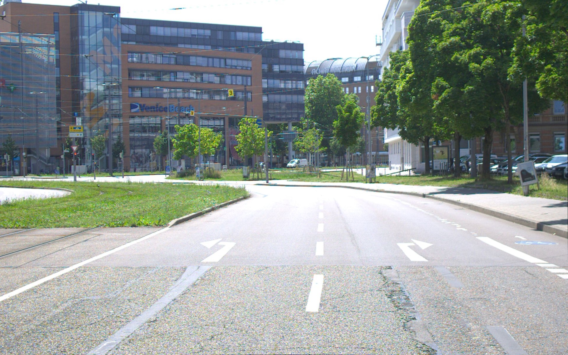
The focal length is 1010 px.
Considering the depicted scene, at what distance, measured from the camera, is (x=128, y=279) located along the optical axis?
12.7 metres

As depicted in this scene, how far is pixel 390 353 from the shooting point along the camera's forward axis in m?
7.75

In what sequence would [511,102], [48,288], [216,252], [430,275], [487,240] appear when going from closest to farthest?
[48,288]
[430,275]
[216,252]
[487,240]
[511,102]

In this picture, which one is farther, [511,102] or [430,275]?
[511,102]

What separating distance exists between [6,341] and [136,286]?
368 cm

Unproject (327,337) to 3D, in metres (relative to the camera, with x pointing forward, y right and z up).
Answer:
(8.54, 0.38, -1.37)

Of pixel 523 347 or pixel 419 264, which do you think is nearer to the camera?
pixel 523 347

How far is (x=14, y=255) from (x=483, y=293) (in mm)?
8355

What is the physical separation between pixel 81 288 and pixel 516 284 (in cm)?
522

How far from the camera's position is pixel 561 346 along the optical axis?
8.24 meters

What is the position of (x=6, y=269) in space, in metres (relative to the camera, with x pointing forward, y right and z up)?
(14.15, -3.85, -1.32)

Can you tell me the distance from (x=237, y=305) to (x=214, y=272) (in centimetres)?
303

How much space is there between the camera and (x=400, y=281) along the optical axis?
1248cm

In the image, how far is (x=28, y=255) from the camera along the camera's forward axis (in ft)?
53.1

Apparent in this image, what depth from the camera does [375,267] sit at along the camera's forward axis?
46.3 ft

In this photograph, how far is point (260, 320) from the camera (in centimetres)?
948

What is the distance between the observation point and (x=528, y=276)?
1306 cm

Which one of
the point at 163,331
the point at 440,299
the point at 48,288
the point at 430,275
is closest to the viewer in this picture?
the point at 163,331

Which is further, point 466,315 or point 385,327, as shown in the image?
point 466,315

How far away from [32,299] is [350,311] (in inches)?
137

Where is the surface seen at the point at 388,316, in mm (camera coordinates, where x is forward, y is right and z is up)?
(9782, 1030, -1370)

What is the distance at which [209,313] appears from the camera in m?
9.94

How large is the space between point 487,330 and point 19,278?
6586 mm
